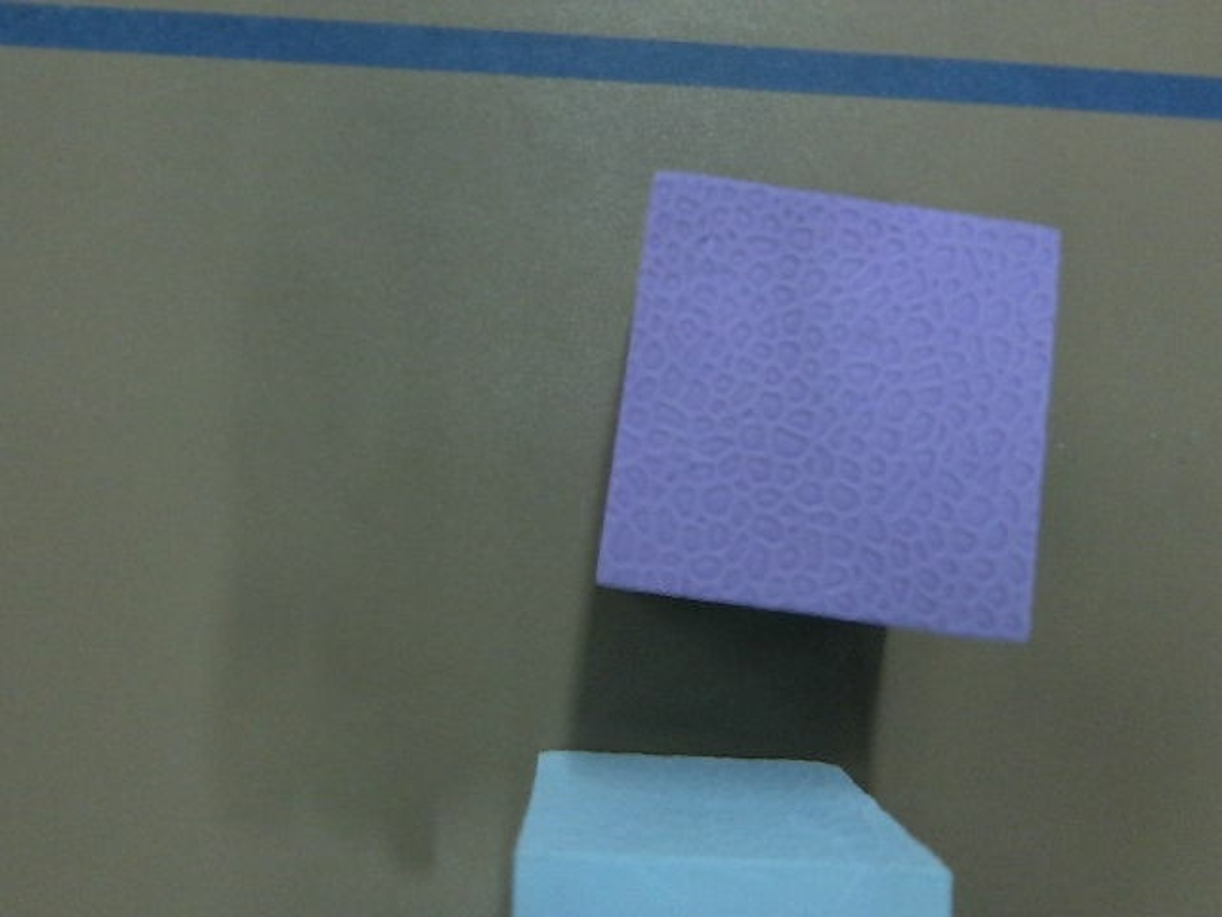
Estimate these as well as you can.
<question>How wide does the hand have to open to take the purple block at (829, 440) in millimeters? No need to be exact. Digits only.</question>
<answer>60</answer>
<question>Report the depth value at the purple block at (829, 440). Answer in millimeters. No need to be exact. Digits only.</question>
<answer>124</answer>
